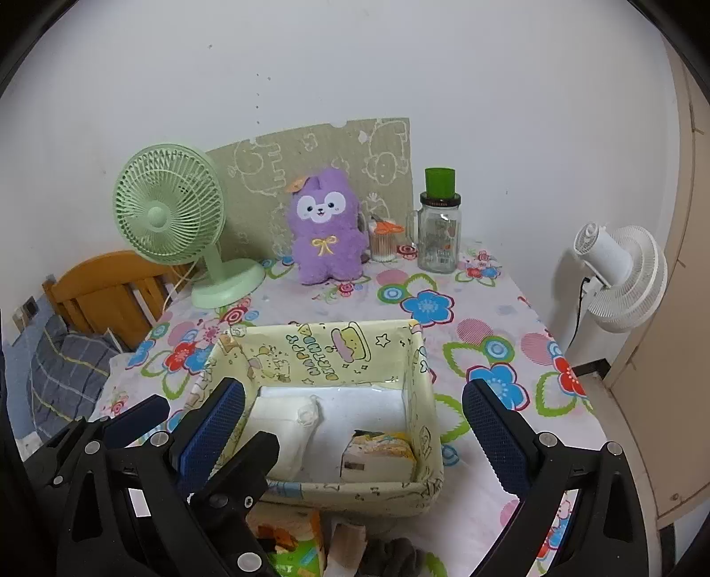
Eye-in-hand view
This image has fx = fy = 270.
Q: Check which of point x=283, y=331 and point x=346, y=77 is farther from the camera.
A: Point x=346, y=77.
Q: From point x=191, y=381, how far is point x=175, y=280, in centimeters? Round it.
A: About 41 cm.
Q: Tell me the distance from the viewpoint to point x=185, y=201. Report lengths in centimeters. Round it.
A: About 33 cm.
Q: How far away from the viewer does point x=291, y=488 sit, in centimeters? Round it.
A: About 13 cm.
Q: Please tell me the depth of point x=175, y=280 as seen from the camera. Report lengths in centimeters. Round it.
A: About 62 cm.
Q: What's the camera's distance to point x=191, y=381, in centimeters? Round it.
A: About 33 cm.
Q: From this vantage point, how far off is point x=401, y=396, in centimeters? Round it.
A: About 28 cm.
